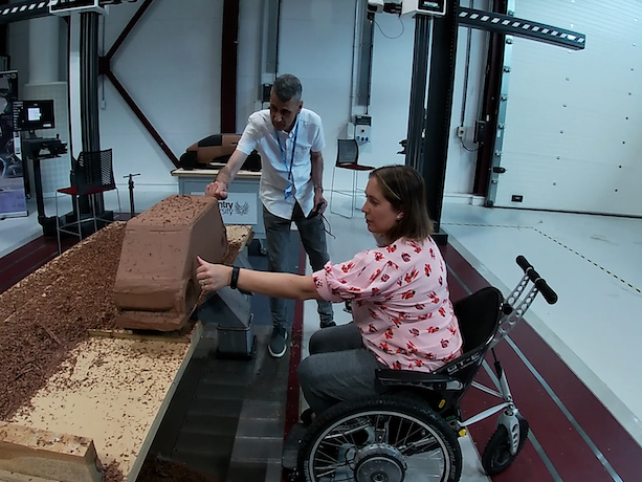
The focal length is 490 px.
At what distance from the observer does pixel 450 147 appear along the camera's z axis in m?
7.10

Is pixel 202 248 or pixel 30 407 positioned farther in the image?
pixel 202 248

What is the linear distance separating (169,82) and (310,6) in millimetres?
2205

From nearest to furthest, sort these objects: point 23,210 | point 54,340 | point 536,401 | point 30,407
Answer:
point 30,407
point 54,340
point 536,401
point 23,210

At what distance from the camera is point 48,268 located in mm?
2266

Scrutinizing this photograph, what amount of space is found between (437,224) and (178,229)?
369cm

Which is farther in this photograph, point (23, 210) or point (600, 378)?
point (23, 210)

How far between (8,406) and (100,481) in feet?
1.45

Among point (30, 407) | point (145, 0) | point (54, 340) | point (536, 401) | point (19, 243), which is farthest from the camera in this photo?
point (145, 0)

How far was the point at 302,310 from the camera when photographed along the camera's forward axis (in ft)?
11.1

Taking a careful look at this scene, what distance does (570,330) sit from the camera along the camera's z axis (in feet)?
10.7

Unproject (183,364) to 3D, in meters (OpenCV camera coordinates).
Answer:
(-0.43, 0.39, 1.58)

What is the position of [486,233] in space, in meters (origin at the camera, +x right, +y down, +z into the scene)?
(1.90, -0.09, 5.59)

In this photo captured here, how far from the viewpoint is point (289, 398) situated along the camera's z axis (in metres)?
2.43

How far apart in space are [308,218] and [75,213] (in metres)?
3.42

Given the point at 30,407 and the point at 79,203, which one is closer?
the point at 30,407

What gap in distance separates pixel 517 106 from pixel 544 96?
1.20 ft

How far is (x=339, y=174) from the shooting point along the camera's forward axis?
285 inches

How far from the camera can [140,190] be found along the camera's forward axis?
7.27 metres

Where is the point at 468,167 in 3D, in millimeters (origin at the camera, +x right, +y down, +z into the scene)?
(2171, -1084, 7167)

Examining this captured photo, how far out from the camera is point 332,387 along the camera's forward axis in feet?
5.38

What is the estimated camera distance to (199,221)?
192cm

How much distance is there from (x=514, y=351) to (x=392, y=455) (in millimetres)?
1707
